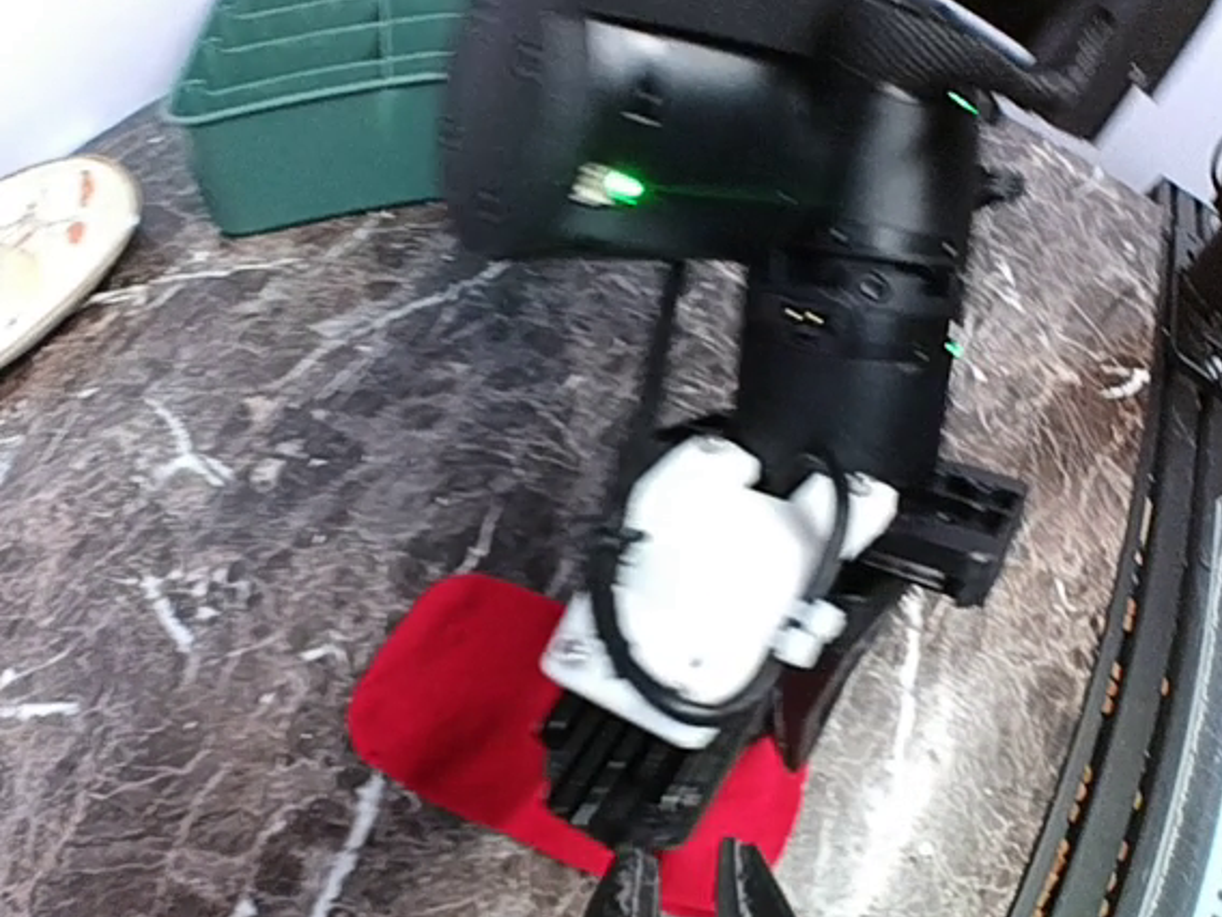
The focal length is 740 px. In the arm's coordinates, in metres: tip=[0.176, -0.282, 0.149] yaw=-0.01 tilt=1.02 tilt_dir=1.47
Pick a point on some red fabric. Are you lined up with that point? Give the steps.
Red fabric: pixel (457, 696)
Going straight down, the gripper lands at: (615, 902)
Gap right in the picture ≈ -0.054 m
Gap up in the picture ≈ 0.064 m
Picture right, in the arm's axes = (cos(yaw), sin(yaw)) = (cos(-0.01), sin(-0.01)) = (1.000, -0.010)
Picture up, in the arm's axes = (-sin(yaw), cos(yaw)) = (0.010, 1.000)
Move = gap right × picture right + gap up × picture up = -0.054 × (1.000, -0.010) + 0.064 × (0.010, 1.000) = (-0.053, 0.065) m
Target = tip + move = (0.176, -0.282) + (-0.053, 0.065) = (0.123, -0.217) m
Distance to move = √((-0.053)² + 0.065²) = 0.084 m
Lined up (within 0.02 m)? 0.084 ≥ 0.02, so no
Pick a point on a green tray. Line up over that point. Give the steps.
Green tray: pixel (304, 102)
Going straight down, the gripper lands at: (615, 902)
Gap right in the picture ≈ -0.164 m
Gap up in the picture ≈ 0.302 m
Picture right, in the arm's axes = (cos(yaw), sin(yaw)) = (cos(-0.01), sin(-0.01)) = (1.000, -0.010)
Picture up, in the arm's axes = (-sin(yaw), cos(yaw)) = (0.010, 1.000)
Move = gap right × picture right + gap up × picture up = -0.164 × (1.000, -0.010) + 0.302 × (0.010, 1.000) = (-0.161, 0.304) m
Target = tip + move = (0.176, -0.282) + (-0.161, 0.304) = (0.015, 0.022) m
Distance to move = √((-0.161)² + 0.304²) = 0.344 m
Already lined up (within 0.02 m)? 0.344 ≥ 0.02, so no
